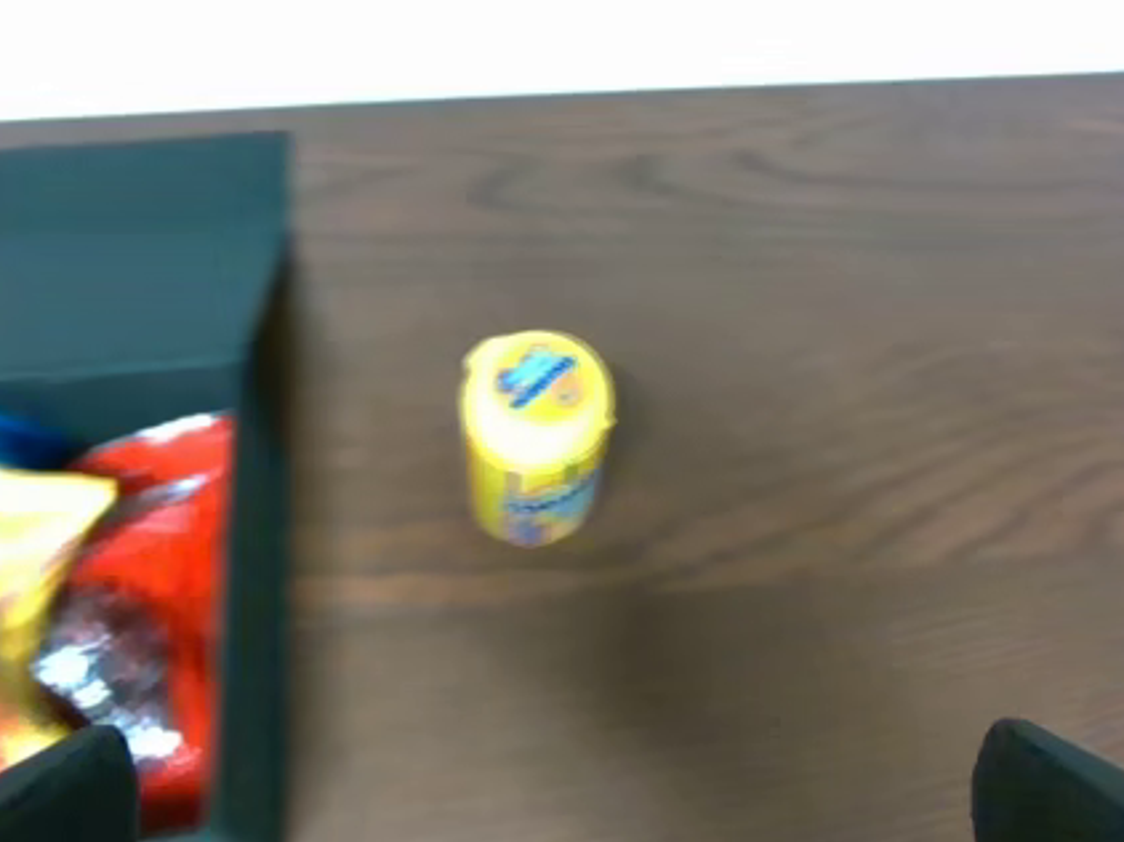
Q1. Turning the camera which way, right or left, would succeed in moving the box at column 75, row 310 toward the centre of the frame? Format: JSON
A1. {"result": "left"}

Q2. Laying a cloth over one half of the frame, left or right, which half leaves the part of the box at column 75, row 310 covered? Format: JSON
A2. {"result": "left"}

